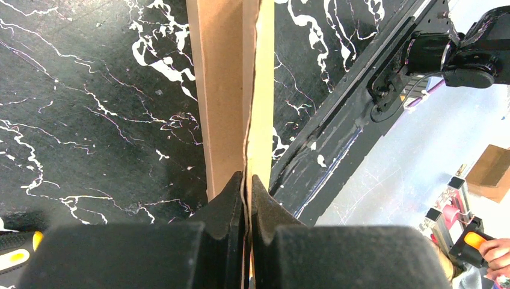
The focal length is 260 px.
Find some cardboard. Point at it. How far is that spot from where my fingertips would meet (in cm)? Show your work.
Where the fingertips would meet: at (246, 178), depth ≈ 14.9 cm
Cardboard: at (488, 179), depth ≈ 170.8 cm
Forward = object depth − fingertip depth = 170.8 − 14.9 = 155.9 cm
Right of the fingertips ≈ 158.5 cm
Down from the fingertips ≈ 19.6 cm
Straight-line distance = √(forward² + right² + down²) = √(155.9² + 158.5² + 19.6²) = 223.2 cm
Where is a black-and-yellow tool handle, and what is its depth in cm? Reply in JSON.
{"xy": [18, 243], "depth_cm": 20.2}
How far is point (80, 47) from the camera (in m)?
0.202
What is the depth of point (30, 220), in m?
0.223
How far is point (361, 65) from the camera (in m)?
0.373
